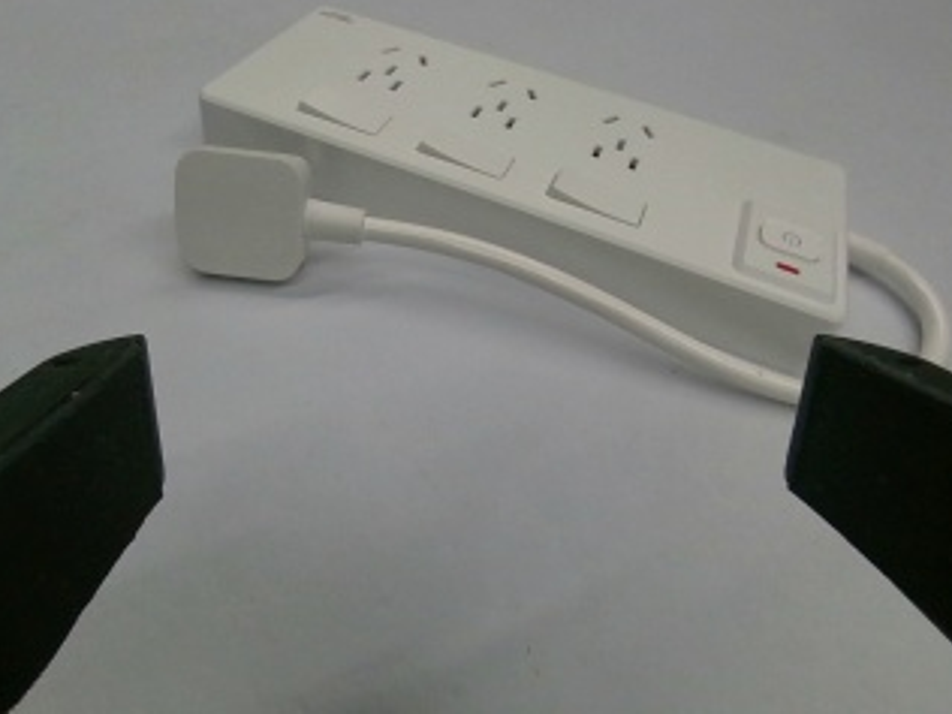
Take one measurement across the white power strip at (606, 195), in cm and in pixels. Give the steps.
True size ≈ 21.0 cm
Edge pixels: (238, 64), (845, 281)
Size in the image = √((845 - 238)² + (281 - 64)²) = 645 px
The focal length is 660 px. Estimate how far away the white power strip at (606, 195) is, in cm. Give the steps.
Distance from the camera = focal length · true size / size in the image = 660 · 21.0 / 645 = 21.5 cm
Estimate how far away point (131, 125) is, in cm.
24.4
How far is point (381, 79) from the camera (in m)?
0.235
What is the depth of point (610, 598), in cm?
14.6
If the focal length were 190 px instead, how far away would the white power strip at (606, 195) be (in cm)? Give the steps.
Distance from the camera = focal length · true size / size in the image = 190 · 21.0 / 645 = 6.2 cm
